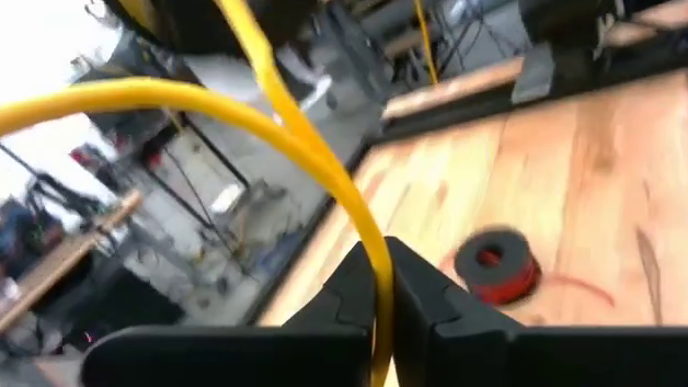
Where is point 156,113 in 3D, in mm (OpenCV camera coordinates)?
(-1329, -566, 2502)

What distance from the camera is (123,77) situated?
7.708ft

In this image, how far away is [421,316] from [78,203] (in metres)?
3.036

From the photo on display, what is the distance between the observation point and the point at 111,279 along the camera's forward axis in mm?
2167

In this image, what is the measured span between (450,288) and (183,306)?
271.5 cm

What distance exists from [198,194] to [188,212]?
0.559 ft

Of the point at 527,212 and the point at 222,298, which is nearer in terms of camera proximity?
the point at 527,212

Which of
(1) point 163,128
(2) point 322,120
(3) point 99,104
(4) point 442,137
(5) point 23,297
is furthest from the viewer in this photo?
(2) point 322,120

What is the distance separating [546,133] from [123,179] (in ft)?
9.578

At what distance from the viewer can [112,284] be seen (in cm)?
214.5

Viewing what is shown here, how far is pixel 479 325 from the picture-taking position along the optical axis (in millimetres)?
58

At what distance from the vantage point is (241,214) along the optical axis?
9.856ft

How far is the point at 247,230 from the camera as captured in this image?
2.770m

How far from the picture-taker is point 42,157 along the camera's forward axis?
2491mm

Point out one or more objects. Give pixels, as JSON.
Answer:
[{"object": "yellow cord", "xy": [310, 160]}]

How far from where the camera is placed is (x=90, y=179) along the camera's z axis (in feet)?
8.522

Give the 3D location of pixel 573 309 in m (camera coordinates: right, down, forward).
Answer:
(0.180, 0.091, 0.274)

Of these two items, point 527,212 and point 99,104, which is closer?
point 99,104
